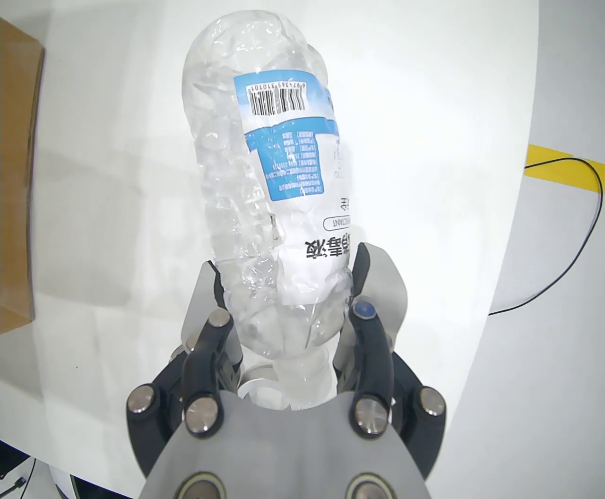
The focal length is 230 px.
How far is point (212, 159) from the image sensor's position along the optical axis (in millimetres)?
97

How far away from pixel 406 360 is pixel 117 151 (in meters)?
0.253

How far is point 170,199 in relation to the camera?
160mm

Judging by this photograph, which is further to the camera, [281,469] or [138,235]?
[138,235]

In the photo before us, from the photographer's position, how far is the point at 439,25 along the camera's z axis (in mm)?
130

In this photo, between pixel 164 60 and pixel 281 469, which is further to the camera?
pixel 164 60

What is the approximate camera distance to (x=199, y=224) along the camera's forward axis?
0.161 metres

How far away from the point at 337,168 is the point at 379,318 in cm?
6.3

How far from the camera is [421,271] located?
0.152 metres

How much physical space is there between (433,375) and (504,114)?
0.592ft

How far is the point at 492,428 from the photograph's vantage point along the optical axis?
79.8 cm

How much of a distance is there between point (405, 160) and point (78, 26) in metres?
0.257

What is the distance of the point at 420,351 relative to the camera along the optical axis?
0.526 feet

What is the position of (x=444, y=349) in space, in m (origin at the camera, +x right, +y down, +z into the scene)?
(0.103, 0.072, 0.159)

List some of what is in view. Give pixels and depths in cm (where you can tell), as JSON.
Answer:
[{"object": "bottle", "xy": [270, 188], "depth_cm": 9.7}, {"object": "box", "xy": [19, 188]}]

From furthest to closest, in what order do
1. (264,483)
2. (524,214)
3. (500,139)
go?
(524,214) → (500,139) → (264,483)

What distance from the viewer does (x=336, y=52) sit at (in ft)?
0.450

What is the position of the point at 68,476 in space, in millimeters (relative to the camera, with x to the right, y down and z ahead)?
(-255, 254, 223)
